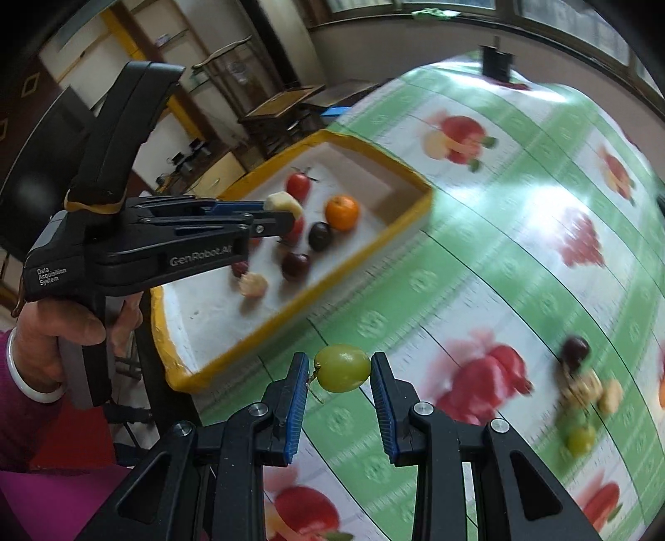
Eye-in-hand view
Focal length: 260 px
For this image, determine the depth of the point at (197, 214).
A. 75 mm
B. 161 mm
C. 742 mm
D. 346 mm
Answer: B
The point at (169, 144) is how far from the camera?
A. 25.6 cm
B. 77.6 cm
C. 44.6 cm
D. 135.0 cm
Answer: D
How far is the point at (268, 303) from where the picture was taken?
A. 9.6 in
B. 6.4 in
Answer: A
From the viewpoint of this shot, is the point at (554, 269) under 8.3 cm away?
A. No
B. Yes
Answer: A
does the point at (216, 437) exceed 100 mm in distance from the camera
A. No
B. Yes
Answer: A
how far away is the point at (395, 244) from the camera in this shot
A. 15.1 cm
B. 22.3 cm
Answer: B
